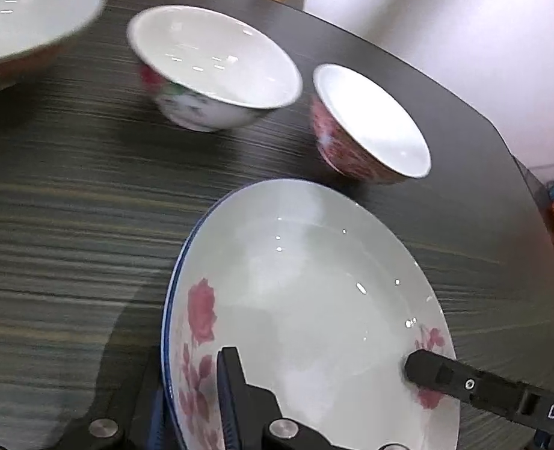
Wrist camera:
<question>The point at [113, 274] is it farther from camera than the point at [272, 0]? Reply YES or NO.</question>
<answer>NO</answer>
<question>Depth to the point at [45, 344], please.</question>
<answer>approximately 12.8 cm</answer>
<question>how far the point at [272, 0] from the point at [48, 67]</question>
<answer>approximately 34.9 cm</answer>
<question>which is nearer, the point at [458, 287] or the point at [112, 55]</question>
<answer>the point at [112, 55]</answer>
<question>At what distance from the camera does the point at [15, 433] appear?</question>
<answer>approximately 10.3 cm</answer>
